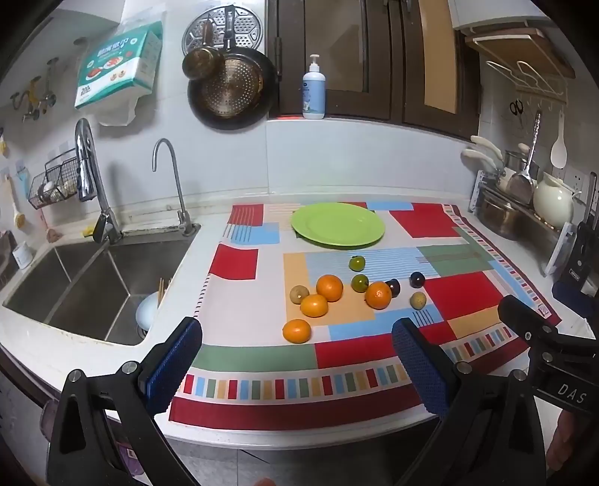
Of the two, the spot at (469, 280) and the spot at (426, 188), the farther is the spot at (426, 188).
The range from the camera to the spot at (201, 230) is twenty-one inches.
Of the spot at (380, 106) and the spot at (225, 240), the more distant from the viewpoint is the spot at (380, 106).
